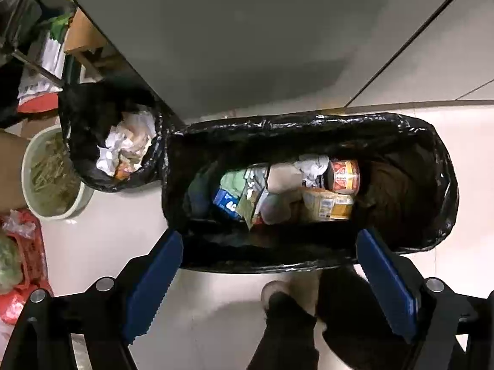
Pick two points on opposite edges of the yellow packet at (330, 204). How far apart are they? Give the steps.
True size ≈ 12.6 cm
Opposite edges: (304, 204), (353, 204)
Size in pixels = 353 − 304 = 49 px
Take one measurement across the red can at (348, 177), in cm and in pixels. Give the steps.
True size ≈ 7.0 cm
Opposite edges: (332, 176), (360, 178)
Size in pixels = √((360 − 332)² + (178 − 176)²) = 28 px
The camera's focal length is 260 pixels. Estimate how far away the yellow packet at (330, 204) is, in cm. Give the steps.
Distance = focal length × true size ÷ size in pixels = 260 × 12.6 ÷ 49 = 66.9 cm
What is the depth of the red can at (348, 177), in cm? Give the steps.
Distance = focal length × true size ÷ size in pixels = 260 × 7.0 ÷ 28 = 65.0 cm
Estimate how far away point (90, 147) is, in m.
0.487
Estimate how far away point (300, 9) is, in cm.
24.2
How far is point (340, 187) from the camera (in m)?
0.635
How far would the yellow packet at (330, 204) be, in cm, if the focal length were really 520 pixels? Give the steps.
Distance = focal length × true size ÷ size in pixels = 520 × 12.6 ÷ 49 = 133.7 cm
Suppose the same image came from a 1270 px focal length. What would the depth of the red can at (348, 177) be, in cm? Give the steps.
Distance = focal length × true size ÷ size in pixels = 1270 × 7.0 ÷ 28 = 317.5 cm
